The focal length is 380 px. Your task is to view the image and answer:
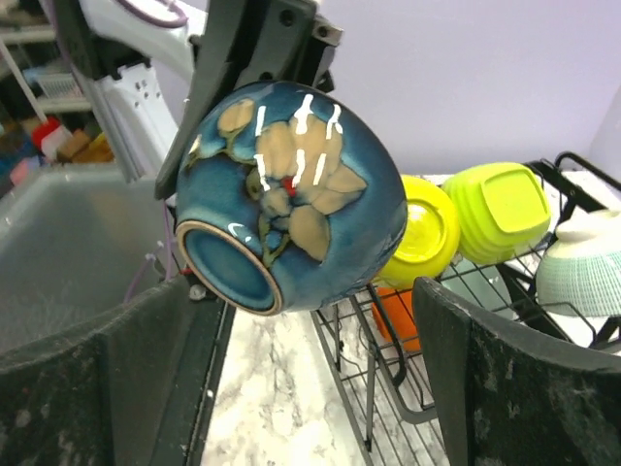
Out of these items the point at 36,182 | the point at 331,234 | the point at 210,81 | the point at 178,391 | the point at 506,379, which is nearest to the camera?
the point at 506,379

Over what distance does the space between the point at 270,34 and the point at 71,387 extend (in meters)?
0.184

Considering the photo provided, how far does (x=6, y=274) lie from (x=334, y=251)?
796 millimetres

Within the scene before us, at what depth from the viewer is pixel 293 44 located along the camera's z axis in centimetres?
19.9

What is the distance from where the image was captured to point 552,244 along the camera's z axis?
1.104 feet

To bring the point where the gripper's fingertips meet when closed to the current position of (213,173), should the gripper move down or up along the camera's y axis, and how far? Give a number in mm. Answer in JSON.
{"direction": "up", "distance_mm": 45}

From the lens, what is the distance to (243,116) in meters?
0.158

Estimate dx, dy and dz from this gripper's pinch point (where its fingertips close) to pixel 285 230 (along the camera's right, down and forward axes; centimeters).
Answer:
(-0.5, -2.2, 0.2)

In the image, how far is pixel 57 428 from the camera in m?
0.074

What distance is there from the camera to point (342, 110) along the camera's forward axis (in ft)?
0.528

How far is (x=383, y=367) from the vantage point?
0.268 metres

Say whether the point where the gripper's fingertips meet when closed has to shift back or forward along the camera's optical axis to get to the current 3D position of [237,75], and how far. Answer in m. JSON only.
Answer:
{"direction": "forward", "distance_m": 0.059}

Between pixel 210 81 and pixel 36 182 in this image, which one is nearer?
pixel 210 81

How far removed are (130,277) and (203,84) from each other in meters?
0.567

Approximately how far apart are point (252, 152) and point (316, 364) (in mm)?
438

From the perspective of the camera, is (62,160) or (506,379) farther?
(62,160)

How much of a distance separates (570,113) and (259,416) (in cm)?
83.0

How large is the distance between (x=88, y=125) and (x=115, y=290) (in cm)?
209.3

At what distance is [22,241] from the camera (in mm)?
767

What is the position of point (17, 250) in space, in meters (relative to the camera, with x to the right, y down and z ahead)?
(-0.587, 0.030, 0.745)

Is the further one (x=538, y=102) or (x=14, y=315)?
(x=538, y=102)

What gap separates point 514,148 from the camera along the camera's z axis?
0.840 m

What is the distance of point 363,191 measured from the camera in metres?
0.157

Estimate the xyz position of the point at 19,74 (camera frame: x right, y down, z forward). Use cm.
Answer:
(-161.9, -89.0, 207.2)

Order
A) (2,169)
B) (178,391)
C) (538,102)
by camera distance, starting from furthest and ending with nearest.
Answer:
(2,169) → (538,102) → (178,391)

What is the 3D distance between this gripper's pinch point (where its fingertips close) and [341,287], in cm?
3.2

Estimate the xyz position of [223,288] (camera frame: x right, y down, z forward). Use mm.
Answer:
(-45, 27, 192)
